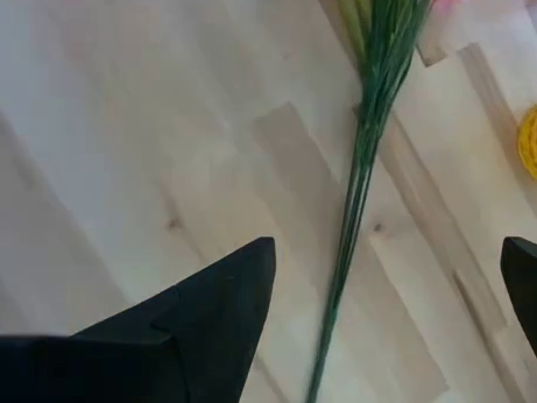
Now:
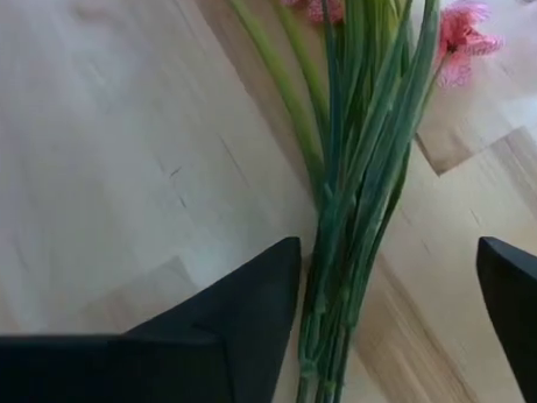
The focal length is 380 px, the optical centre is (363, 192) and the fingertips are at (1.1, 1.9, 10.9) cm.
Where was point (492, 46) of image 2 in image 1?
out of view
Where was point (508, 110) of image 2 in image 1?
[470, 30]
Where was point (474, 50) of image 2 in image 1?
out of view
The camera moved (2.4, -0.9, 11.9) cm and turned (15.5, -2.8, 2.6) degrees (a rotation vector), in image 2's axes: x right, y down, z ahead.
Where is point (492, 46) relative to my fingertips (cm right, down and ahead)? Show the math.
Match in image 1: out of view, so can't triangulate
Depth ≈ 14.2 cm
Right of the camera = (x − centre x) × depth / focal length = (492 − 363) × 14.2 / 380 = 4.8 cm
Down from the camera = (y − centre y) × depth / focal length = (46 − 192) × 14.2 / 380 = -5.5 cm
From the fingertips = (right, down, depth) − fingertips = (4.8, -5.5, 14.2) − (1.1, 1.9, 10.9) = (3.7, -7.4, 3.3) cm
Is that point where the fingertips would close? no
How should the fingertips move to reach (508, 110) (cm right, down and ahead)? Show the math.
Match in image 1: (470, 30)
Lens distortion: small
Without the rotation = (470, 30) rotated by (-15.5, 2.8, -2.6) degrees = (477, 135)
Disparity in x = 477 − 508 = -31 px
Pixels from centre = 477 − 363 = 114 px
Depth = (focal length × move right − pixels from centre × move ahead) / disparity = (380 × 2.4 − 114 × 11.9) / (-31) = (912 − 1356.6) / (-31) = -444.6 / (-31) = 14.3 cm
Right of the camera = (x − centre x) × depth / focal length = (508 − 363) × 14.3 / 380 = 5.5 cm
Down from the camera = (y − centre y) × depth / focal length = (110 − 192) × 14.3 / 380 = -3.1 cm
From the fingertips = (right, down, depth) − fingertips = (5.5, -3.1, 14.3) − (1.1, 1.9, 10.9) = (4.4, -5.0, 3.4) cm
Is that point where the fingertips would close? no
